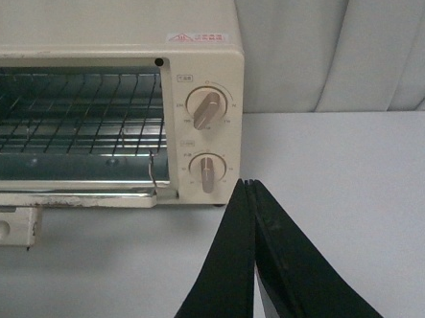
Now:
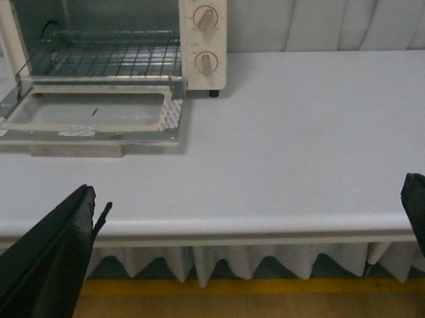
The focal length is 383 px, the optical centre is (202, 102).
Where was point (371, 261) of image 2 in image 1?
hidden
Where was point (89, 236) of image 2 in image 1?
on the gripper
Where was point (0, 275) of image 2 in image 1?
on the gripper
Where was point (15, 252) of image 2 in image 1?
on the gripper
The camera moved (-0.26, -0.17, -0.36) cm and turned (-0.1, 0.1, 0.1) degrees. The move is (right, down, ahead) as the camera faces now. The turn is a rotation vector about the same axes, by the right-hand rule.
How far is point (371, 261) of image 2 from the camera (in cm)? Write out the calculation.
Same point in image 1: hidden, so can't triangulate
Estimated depth ~ 88.9 cm
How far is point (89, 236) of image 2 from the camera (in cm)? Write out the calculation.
Same point in image 1: it moves with the camera, so can't triangulate
Estimated depth ~ 9.7 cm
